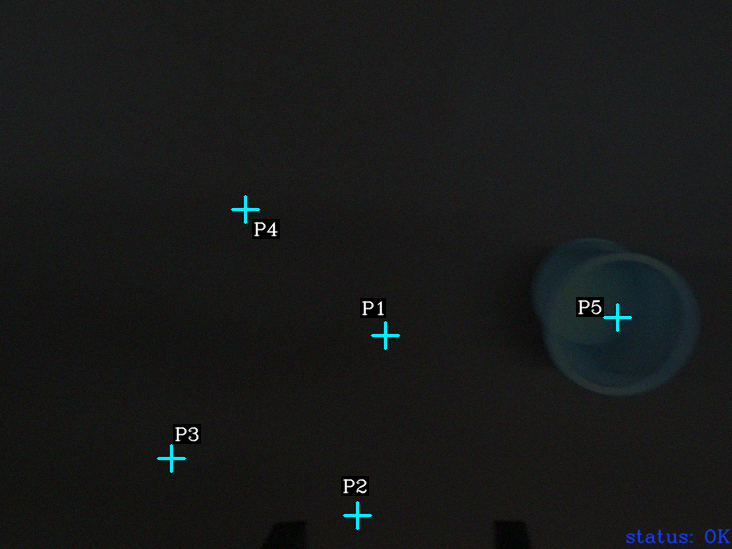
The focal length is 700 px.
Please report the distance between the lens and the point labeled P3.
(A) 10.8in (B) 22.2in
B
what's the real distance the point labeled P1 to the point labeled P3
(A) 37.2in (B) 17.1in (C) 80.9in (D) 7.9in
D
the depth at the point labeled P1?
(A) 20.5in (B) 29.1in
A
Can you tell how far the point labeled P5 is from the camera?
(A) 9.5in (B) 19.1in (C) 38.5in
B
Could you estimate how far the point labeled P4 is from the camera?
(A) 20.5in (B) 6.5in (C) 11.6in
A
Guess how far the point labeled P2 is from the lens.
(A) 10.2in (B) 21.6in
B
